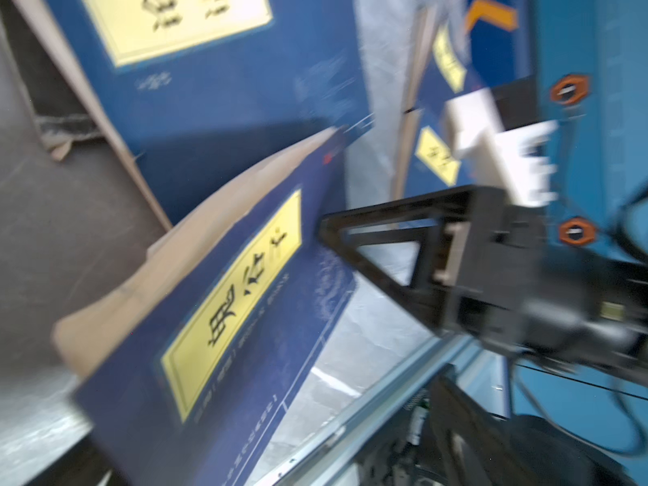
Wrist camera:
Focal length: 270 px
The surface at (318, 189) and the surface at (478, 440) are 0.126 meters apart.
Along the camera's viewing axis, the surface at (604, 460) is 0.234 meters out.
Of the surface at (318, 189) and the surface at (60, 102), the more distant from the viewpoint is the surface at (318, 189).
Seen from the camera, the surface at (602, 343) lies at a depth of 0.143 meters.
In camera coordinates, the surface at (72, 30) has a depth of 0.089 meters.
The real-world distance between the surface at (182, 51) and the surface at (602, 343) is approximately 0.237 meters.
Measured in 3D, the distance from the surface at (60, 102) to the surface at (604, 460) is 0.407 meters.
